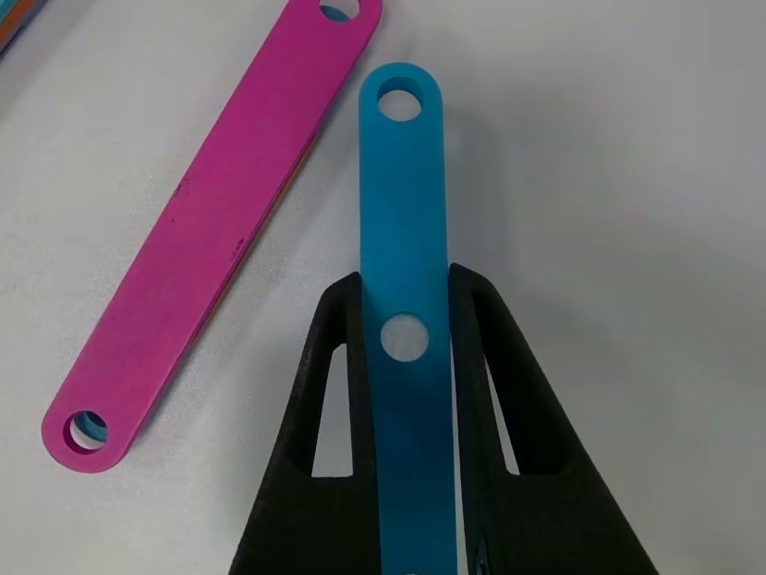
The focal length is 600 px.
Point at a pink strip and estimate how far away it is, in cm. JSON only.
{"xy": [253, 151], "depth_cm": 13.4}
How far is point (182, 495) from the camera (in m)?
0.147
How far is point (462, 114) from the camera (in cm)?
14.9
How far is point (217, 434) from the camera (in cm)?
14.7
